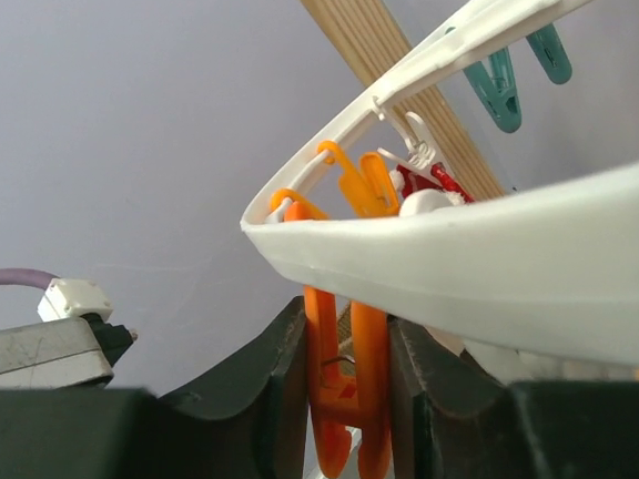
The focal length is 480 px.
what sideways move puts the gripper in line with the orange clip at (342, 419) (centimeters)? Count left as positive. Answer: 0.1
How far forward is the wooden rack at (375, 48), measured from the fingertips along where the gripper points (centimeters)? Answer: 25.4
Estimate how far the wooden rack at (375, 48) sits to the left or right of the gripper tips. Give it in centimeters. Count left as positive. Answer: -1.7
